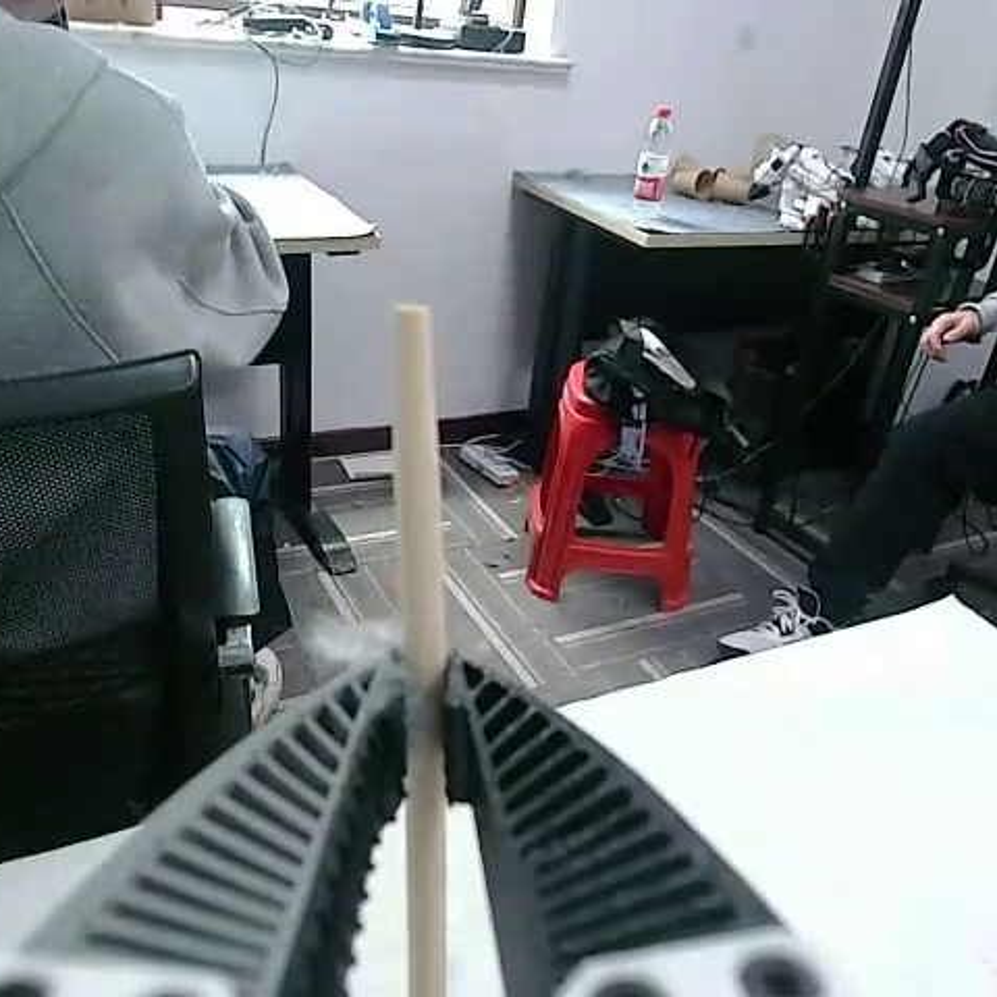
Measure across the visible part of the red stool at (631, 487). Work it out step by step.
True span ≈ 31.4 cm
Endpoints: (543, 479), (691, 494)
Apparent span = √((691 - 543)² + (494 - 479)²) = 149 px
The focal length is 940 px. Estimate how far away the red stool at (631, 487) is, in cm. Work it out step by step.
Depth = focal length × true span / apparent span = 940 × 31.4 / 149 = 198.1 cm
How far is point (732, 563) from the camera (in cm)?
221.5
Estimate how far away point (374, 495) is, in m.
2.267
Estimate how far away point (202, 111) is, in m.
2.069
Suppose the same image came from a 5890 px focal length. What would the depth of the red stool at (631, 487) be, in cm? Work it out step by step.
Depth = focal length × true span / apparent span = 5890 × 31.4 / 149 = 1241.2 cm
